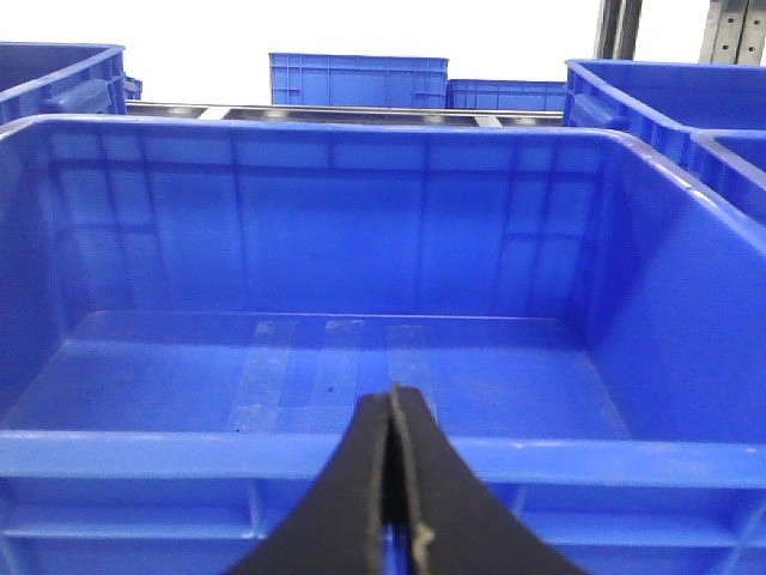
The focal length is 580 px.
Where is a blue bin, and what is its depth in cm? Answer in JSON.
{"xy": [304, 78], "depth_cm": 103.9}
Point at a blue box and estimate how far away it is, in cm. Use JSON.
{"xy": [46, 78], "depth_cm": 48.8}
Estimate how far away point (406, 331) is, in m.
0.446
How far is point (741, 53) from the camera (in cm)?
101.0
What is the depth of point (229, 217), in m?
0.423
